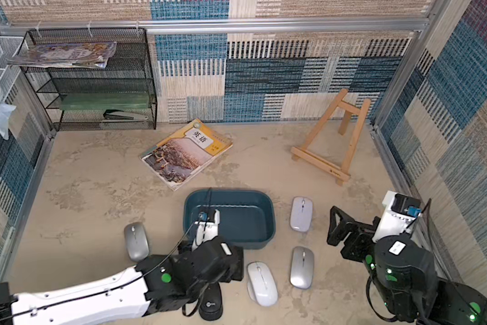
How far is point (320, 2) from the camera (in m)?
0.92
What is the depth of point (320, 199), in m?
1.03
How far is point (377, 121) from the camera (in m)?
1.24
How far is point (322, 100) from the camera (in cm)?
118.8
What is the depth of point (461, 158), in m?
0.88
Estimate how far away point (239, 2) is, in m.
0.92
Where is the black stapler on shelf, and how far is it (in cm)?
(110, 114), 110.8 cm
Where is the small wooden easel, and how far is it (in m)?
(312, 159), 1.065 m
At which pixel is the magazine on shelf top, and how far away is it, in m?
(93, 54), 0.887 m
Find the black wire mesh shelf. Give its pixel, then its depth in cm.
(120, 95), 113.8 cm
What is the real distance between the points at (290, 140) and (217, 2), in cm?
51.7
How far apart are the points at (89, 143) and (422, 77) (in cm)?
106.7
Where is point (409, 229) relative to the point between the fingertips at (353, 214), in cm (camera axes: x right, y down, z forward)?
3.0, 0.2, -13.5
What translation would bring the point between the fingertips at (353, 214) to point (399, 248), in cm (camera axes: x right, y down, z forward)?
-2.3, 1.5, -19.9
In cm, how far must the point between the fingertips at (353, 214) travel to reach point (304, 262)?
25.5
